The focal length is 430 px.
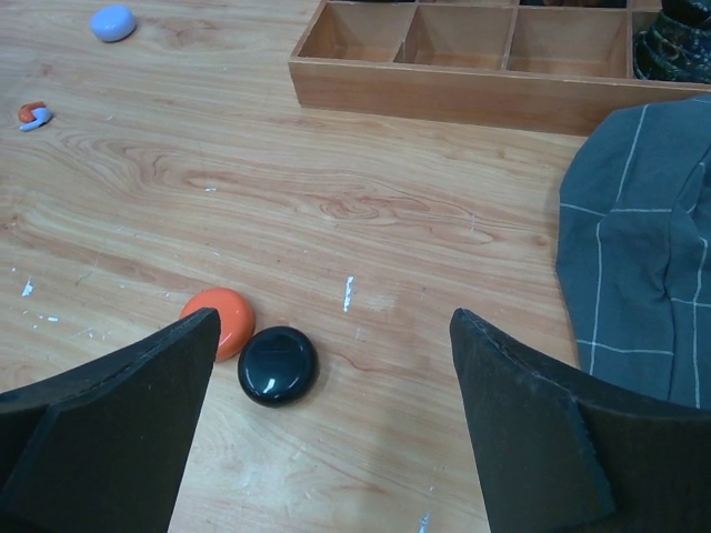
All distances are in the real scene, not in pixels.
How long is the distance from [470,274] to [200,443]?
200mm

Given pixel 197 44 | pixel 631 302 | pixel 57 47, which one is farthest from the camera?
pixel 57 47

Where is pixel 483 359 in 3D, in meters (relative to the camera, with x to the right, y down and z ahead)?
(0.036, 0.026, 0.117)

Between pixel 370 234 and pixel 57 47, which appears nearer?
pixel 370 234

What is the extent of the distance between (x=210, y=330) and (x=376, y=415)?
14.1 centimetres

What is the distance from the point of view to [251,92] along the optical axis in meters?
0.42

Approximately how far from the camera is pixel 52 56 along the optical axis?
1.653 ft

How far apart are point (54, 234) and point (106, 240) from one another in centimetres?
5.1

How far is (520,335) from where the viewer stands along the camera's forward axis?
264mm

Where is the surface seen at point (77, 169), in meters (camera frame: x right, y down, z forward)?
(-0.255, -0.087, 0.396)

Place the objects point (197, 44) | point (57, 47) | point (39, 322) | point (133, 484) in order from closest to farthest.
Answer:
point (133, 484)
point (39, 322)
point (197, 44)
point (57, 47)

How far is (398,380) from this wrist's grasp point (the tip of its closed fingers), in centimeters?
12.7

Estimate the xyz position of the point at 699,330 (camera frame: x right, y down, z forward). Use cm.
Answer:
(18.1, 3.5, 22.3)

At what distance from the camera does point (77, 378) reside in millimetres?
87

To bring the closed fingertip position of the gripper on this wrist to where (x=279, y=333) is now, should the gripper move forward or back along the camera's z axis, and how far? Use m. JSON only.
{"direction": "forward", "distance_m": 0.117}

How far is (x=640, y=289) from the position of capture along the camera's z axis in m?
0.24

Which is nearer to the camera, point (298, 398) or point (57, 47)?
point (298, 398)

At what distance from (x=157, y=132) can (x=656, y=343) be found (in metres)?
0.42

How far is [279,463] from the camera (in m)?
0.24

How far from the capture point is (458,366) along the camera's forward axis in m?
0.14

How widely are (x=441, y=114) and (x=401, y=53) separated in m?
0.06

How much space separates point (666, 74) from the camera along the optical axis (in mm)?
298

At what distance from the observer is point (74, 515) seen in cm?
7.6

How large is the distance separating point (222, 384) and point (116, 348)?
8.7cm

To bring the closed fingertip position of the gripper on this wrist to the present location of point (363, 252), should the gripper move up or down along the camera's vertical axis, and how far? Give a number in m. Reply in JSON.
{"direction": "up", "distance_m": 0.027}

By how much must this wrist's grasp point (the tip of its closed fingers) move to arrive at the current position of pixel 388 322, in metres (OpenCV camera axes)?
(0.030, 0.019, 0.131)

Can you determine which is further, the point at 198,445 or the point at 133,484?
the point at 198,445
